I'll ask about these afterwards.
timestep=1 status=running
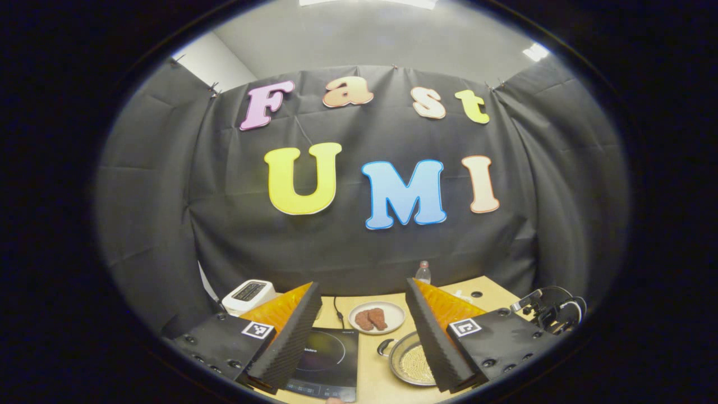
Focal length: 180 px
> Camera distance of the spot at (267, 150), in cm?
around 67.6 centimeters
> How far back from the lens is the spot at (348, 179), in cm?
around 69.4 centimeters
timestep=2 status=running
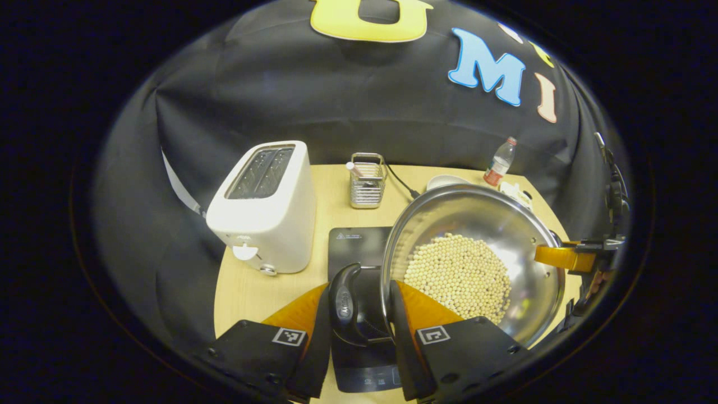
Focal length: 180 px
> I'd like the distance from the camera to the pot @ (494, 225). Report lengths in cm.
around 21.8 centimeters
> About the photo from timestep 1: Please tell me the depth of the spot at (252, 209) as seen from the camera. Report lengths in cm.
around 68.7 centimeters
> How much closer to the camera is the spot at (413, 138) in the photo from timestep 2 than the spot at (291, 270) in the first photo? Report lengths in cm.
23.3 centimeters
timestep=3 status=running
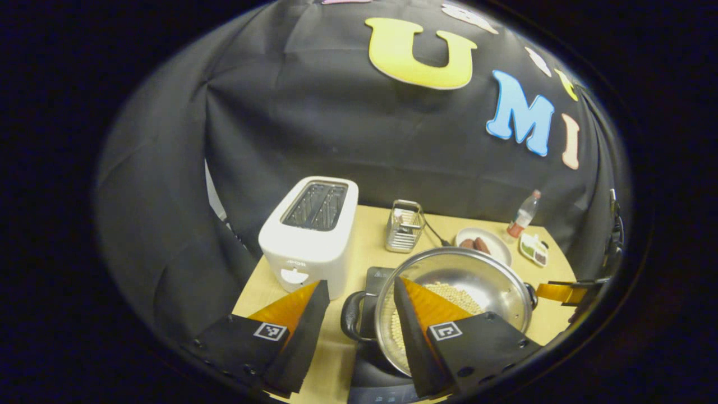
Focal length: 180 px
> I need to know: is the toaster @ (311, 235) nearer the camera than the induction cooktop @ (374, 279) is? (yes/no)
yes
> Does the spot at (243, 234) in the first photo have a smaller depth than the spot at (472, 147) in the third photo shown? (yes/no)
no
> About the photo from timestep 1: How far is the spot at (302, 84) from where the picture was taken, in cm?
around 69.6 centimeters
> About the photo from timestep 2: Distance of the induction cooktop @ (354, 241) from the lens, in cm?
around 31.2 centimeters
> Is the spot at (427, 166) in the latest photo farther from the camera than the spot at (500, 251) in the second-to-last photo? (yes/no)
yes
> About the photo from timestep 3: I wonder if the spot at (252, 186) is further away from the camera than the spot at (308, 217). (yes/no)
yes
